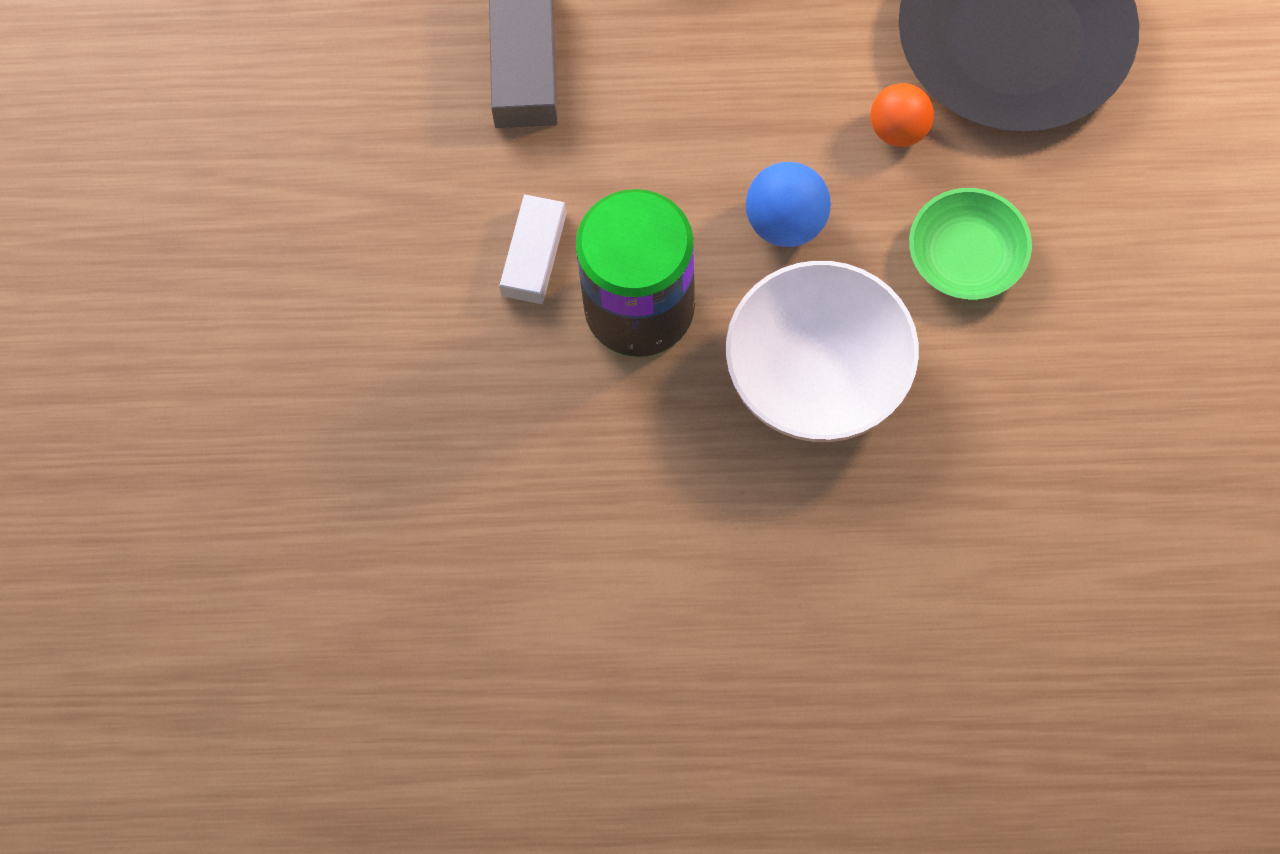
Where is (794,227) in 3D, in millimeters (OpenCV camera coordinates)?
(102, -131, 1534)

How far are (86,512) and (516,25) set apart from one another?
1.443ft

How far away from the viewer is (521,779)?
1458 millimetres

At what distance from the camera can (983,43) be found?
5.316 feet

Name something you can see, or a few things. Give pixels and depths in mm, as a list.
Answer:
- ball [902,115]: 1563 mm
- bowl [822,351]: 1546 mm

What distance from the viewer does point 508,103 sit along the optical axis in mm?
1585

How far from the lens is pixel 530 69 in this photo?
1594 mm

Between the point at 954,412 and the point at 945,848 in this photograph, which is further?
the point at 954,412

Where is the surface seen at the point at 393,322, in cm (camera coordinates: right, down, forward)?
(-16.5, -7.0, 156.6)

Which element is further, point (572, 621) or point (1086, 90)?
point (1086, 90)

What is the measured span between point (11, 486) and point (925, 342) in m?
0.61

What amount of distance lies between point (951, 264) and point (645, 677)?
1.142ft

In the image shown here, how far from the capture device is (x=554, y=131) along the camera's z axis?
63.44 inches

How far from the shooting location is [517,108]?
1587mm

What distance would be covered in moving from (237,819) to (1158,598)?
0.60 m

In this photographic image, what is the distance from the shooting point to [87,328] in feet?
5.16

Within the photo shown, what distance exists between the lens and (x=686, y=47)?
5.350 feet

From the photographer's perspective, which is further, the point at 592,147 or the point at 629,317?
the point at 592,147
